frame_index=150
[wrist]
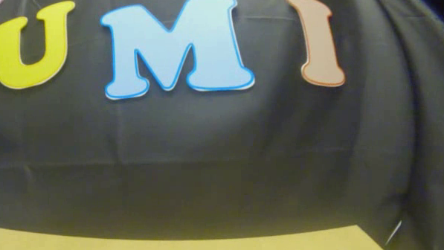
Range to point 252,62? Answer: 590 millimeters.
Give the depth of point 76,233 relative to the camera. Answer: 561 millimeters.
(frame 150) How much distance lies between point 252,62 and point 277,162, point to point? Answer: 291 millimeters.
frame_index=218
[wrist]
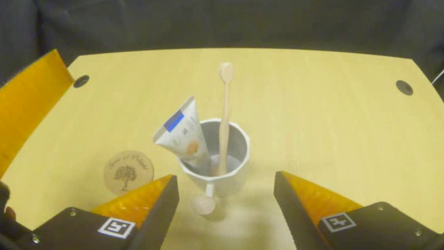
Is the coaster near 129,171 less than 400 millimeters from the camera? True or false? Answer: True.
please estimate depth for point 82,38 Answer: 618 millimeters.
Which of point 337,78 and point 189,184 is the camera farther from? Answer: Point 337,78.
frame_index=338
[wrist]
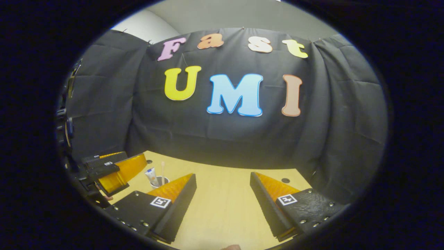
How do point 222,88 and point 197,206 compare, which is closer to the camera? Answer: Point 197,206.
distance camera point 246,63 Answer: 688 millimeters.
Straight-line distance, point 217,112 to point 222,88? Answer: 197 millimeters.
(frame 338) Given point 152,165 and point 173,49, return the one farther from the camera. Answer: Point 173,49.
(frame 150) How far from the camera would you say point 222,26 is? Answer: 589 millimeters.
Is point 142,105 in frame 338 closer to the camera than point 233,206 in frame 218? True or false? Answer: False.
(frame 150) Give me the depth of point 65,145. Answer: 563 millimeters.
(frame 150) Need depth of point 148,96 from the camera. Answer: 583 millimeters.
